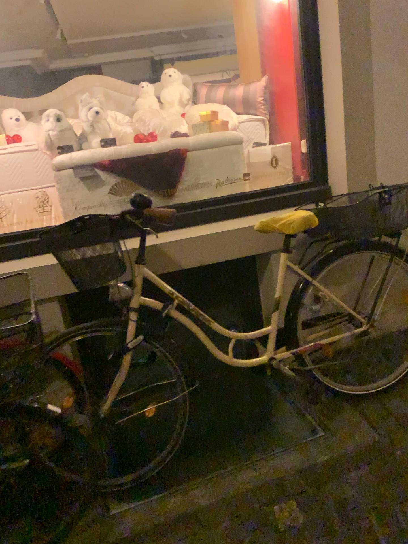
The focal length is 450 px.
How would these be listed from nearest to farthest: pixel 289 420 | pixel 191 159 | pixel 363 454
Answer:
pixel 363 454, pixel 289 420, pixel 191 159

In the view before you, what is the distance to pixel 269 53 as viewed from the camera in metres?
2.55

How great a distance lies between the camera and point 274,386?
2229mm

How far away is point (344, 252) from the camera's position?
2.01 metres

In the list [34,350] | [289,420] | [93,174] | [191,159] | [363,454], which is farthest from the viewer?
[191,159]

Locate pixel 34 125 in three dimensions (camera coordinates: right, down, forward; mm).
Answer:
(-780, -649, 2082)

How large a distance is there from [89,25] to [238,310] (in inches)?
61.4

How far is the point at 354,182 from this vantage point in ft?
7.41

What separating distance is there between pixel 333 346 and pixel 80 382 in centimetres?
114

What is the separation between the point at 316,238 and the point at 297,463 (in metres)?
0.94

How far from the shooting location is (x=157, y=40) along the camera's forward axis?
211cm

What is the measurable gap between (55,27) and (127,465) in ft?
6.47

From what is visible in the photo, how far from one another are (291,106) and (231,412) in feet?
5.33

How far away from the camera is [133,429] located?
186cm

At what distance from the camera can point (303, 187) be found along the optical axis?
2.41 metres

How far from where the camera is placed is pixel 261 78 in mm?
2357

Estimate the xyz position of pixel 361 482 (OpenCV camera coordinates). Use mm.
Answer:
(577, 789, 1646)

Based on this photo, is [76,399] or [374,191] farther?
[76,399]

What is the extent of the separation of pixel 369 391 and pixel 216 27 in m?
1.84

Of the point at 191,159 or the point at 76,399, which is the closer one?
the point at 76,399

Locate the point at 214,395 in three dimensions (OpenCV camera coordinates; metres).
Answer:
(0.06, 0.65, 2.27)

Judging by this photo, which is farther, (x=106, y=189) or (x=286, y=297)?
(x=106, y=189)

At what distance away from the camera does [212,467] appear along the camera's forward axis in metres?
1.85
